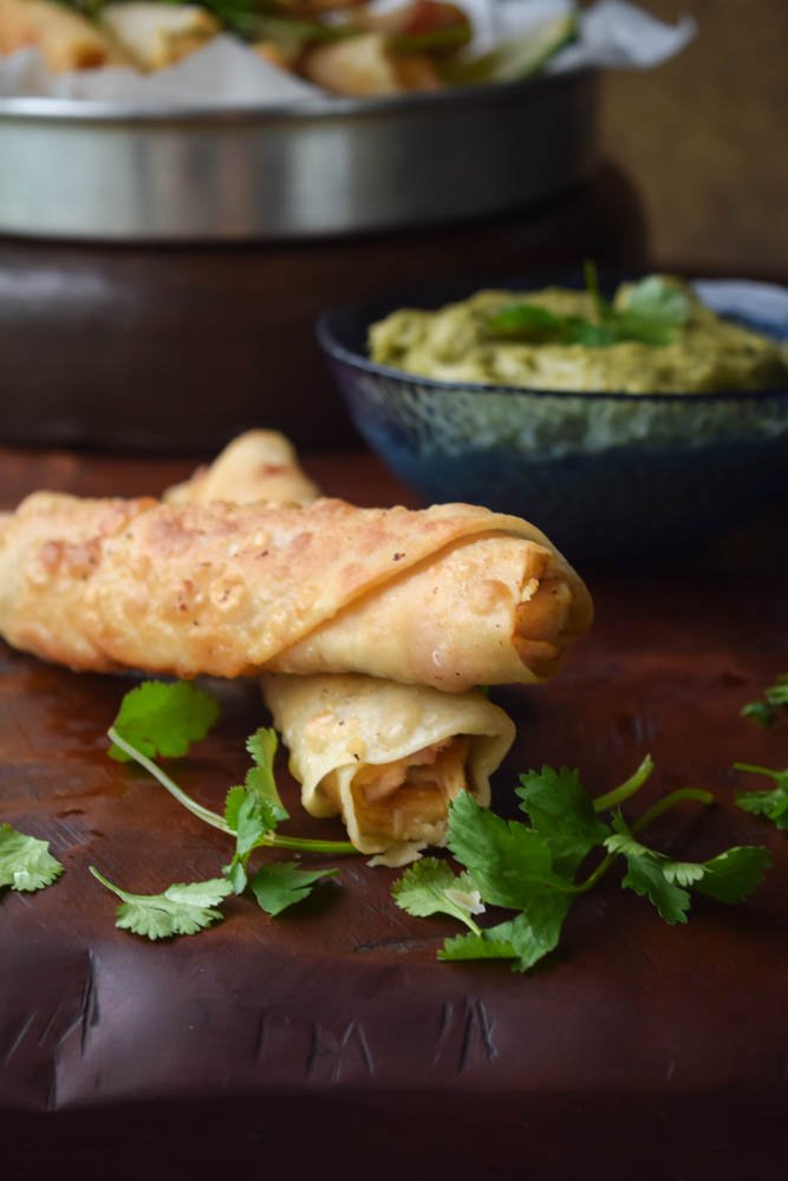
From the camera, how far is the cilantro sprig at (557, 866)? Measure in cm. 40.2 centimetres
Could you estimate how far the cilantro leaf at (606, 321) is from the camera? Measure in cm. 52.8 centimetres
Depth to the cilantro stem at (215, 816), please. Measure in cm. 42.2 centimetres
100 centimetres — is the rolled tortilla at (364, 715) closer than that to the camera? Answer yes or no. yes
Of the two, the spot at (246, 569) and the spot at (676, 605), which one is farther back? the spot at (676, 605)
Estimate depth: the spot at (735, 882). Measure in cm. 39.9 centimetres
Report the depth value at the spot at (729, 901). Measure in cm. 40.1 centimetres
